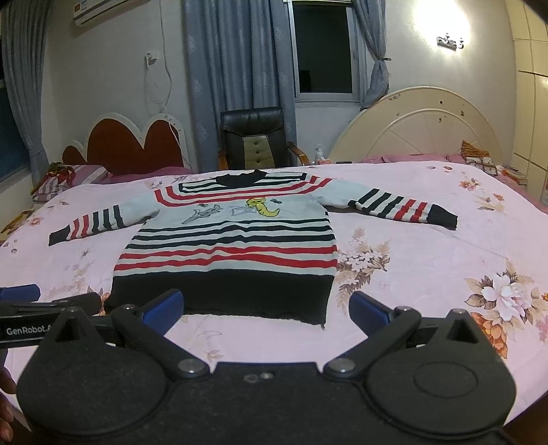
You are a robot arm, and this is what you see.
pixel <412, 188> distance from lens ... 2 ft
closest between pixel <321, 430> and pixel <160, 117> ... pixel <321, 430>
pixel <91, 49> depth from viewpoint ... 5 ft
